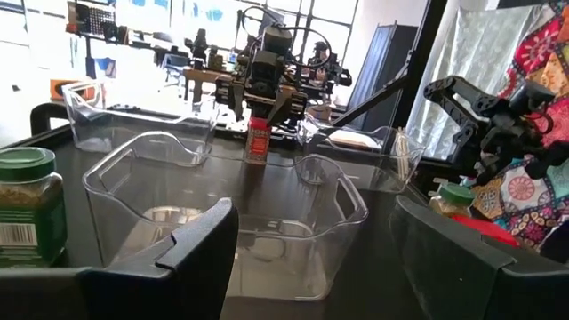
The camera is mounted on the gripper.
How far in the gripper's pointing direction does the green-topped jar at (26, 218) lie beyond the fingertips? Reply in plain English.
For the fingertips to be even with the green-topped jar at (26, 218), the arm must advance 11.5 centimetres.
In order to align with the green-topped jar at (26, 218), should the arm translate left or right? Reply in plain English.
Measured against the claw, the green-topped jar at (26, 218) lies left.
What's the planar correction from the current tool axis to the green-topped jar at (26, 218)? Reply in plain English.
The sideways and vertical offset from the gripper's axis to the green-topped jar at (26, 218) is 23.4 centimetres to the left and 7.3 centimetres down.
